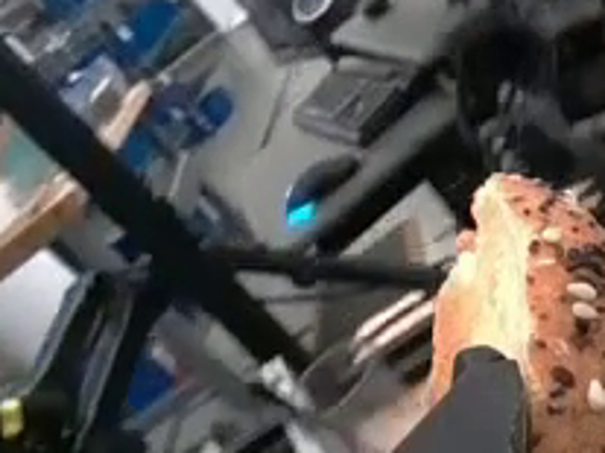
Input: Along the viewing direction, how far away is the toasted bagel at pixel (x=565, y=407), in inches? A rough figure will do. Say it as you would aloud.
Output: four inches
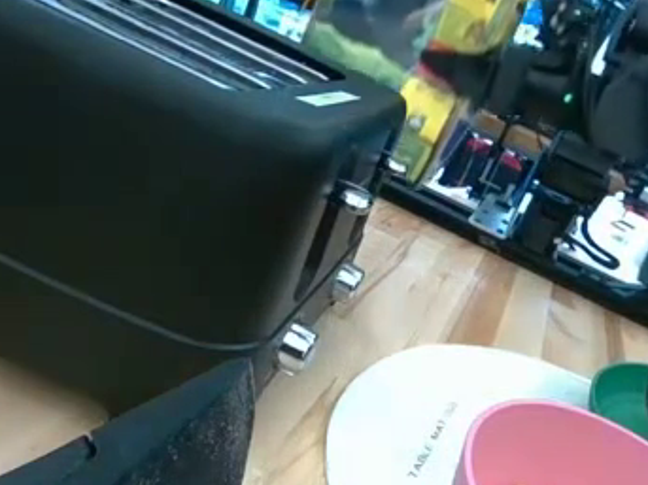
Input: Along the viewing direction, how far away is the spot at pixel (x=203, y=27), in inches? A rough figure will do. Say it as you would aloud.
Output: sixteen inches
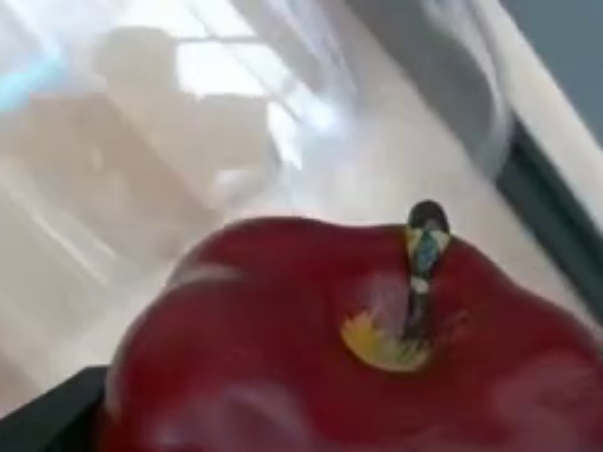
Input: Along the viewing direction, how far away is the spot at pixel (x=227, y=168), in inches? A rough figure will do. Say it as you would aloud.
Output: twelve inches
